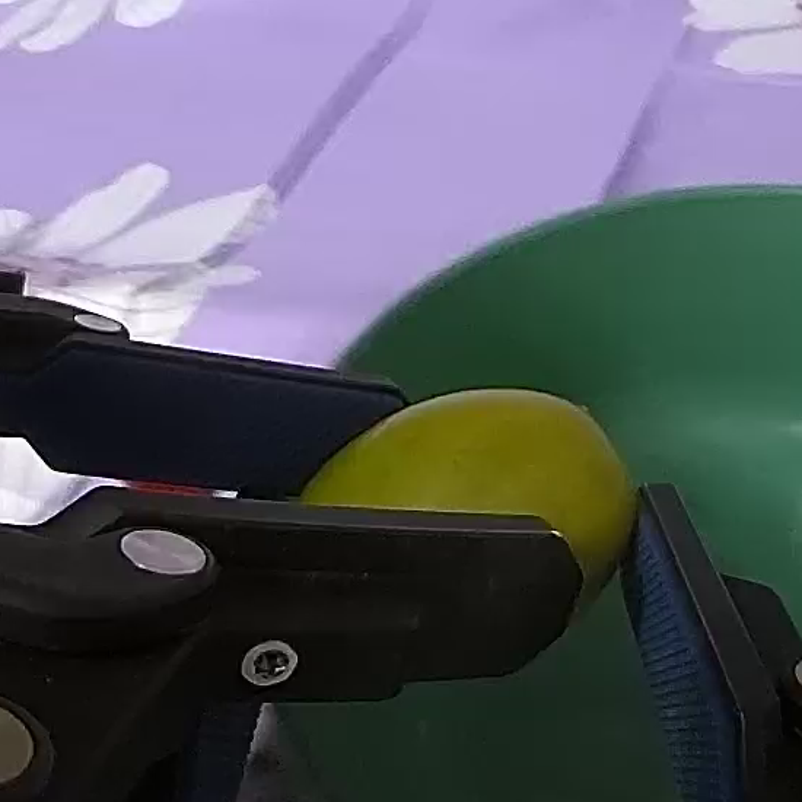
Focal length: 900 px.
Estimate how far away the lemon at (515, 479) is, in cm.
11.0
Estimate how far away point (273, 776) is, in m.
0.162
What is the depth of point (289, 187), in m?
0.413
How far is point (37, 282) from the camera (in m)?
0.334
